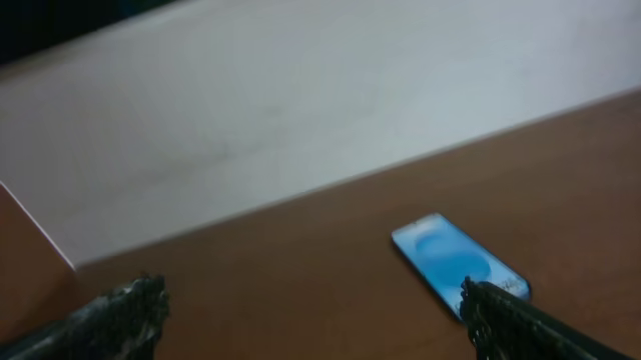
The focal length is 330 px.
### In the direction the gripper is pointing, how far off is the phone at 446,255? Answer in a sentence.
Along the tool axis, the phone at 446,255 sits beyond the tool tip by 22.1 cm.

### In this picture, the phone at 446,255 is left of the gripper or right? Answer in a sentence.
From the hand's current position, the phone at 446,255 is to the right.

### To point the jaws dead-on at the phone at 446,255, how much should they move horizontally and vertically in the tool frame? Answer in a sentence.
To center the phone at 446,255 on the tool axis, the gripper moves 14.1 cm to the right and 16.5 cm down.

